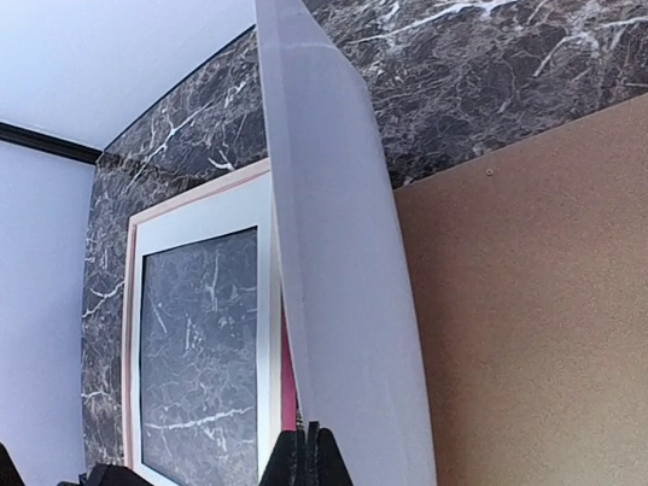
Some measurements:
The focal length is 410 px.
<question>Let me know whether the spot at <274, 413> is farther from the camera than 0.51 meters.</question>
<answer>no</answer>
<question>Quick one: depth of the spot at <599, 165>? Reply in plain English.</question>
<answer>Estimated at 0.218 meters.</answer>
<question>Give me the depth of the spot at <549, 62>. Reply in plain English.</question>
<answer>The camera is 0.248 meters from the spot at <549, 62>.</answer>
